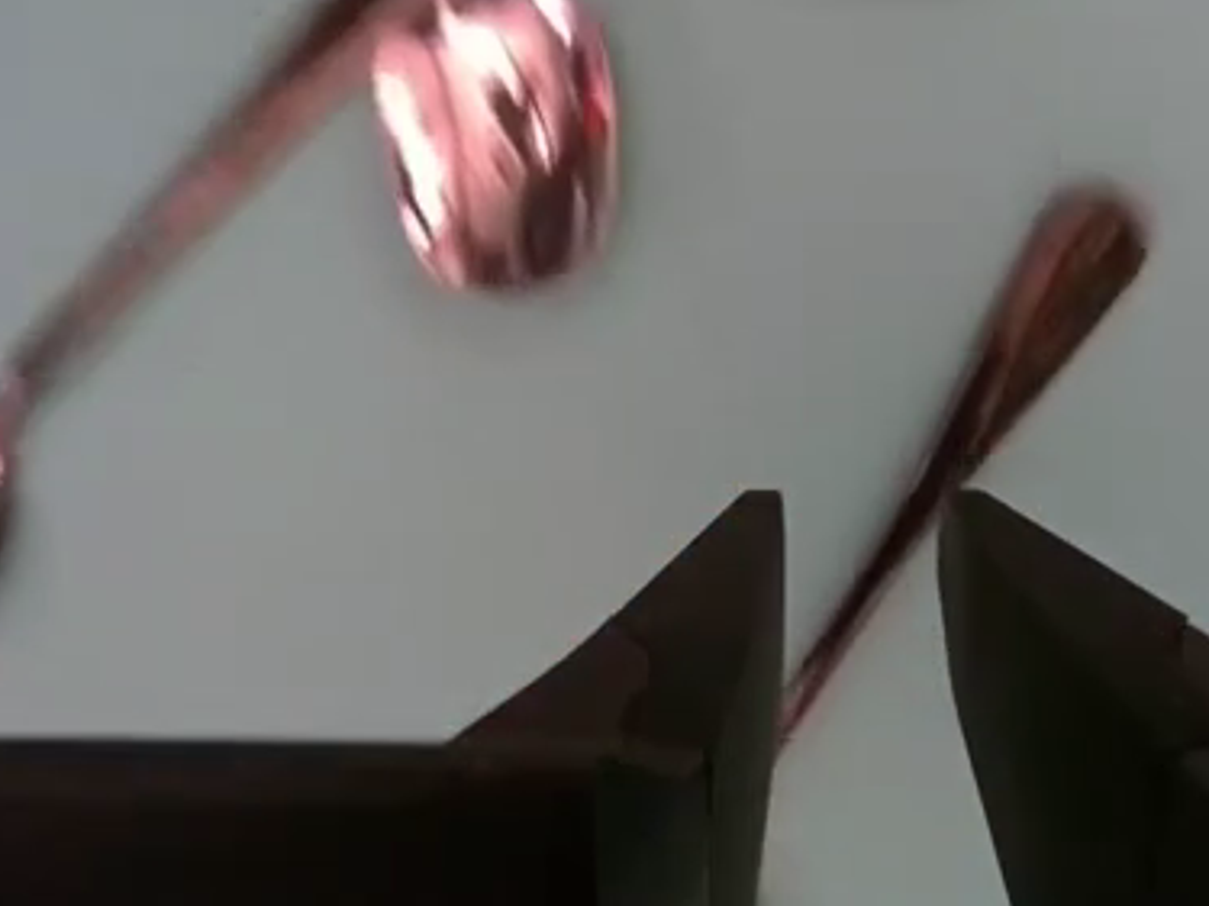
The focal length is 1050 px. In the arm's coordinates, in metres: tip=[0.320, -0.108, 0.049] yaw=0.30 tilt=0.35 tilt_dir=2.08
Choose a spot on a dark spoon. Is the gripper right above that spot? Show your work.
Dark spoon: pixel (1084, 246)
Going straight down, the gripper lands at: (854, 468)
Error right in the picture ≈ 0.036 m
Error up in the picture ≈ 0.035 m
Picture right, in the arm's axes = (cos(yaw), sin(yaw)) = (cos(0.30), sin(0.30)) = (0.955, 0.296)
Picture up, in the arm's axes = (-sin(yaw), cos(yaw)) = (-0.296, 0.955)
Move = error right × picture right + error up × picture up = 0.036 × (0.955, 0.296) + 0.035 × (-0.296, 0.955) = (0.024, 0.044) m
Goal = tip + move = (0.320, -0.108) + (0.024, 0.044) = (0.344, -0.064) m
Length of the move = √(0.024² + 0.044²) = 0.050 m
Lined up (within 0.02 m)? 0.050 ≥ 0.02, so no
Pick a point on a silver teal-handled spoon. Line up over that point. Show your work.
Silver teal-handled spoon: pixel (488, 66)
Going straight down, the gripper lands at: (854, 468)
Error right in the picture ≈ -0.054 m
Error up in the picture ≈ 0.062 m
Picture right, in the arm's axes = (cos(yaw), sin(yaw)) = (cos(0.30), sin(0.30)) = (0.955, 0.296)
Picture up, in the arm's axes = (-sin(yaw), cos(yaw)) = (-0.296, 0.955)
Move = error right × picture right + error up × picture up = -0.054 × (0.955, 0.296) + 0.062 × (-0.296, 0.955) = (-0.070, 0.043) m
Goal = tip + move = (0.320, -0.108) + (-0.070, 0.043) = (0.250, -0.065) m
Length of the move = √((-0.070)² + 0.043²) = 0.082 m
Lined up before the move (within 0.02 m)? 0.082 ≥ 0.02, so no
